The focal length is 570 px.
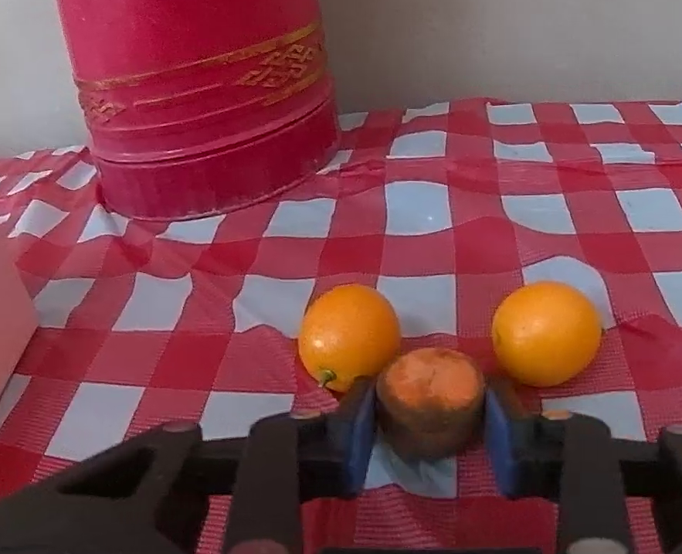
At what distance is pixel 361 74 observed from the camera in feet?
1.231

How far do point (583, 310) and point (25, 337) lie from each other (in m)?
0.211

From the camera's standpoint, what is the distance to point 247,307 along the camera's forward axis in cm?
21.7

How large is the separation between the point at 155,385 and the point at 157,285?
0.059 metres

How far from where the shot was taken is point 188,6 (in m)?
0.227

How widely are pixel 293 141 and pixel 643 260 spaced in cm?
17.6

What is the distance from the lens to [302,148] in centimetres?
29.1

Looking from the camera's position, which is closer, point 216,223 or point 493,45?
point 216,223

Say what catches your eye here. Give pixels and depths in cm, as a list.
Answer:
- brown fruit stub [429, 400]: 12.5 cm

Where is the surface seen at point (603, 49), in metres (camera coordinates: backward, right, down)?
(-0.337, 0.173, -0.154)

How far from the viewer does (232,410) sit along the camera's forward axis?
7.01 inches

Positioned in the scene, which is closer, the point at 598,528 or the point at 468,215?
the point at 598,528

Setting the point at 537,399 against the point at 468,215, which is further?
the point at 468,215

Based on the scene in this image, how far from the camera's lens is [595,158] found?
268 millimetres

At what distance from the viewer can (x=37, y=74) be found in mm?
405

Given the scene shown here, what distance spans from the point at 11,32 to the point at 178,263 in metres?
0.312

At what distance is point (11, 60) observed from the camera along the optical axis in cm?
40.1

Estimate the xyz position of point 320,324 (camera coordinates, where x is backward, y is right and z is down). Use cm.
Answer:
(-16.6, -0.6, 1.4)
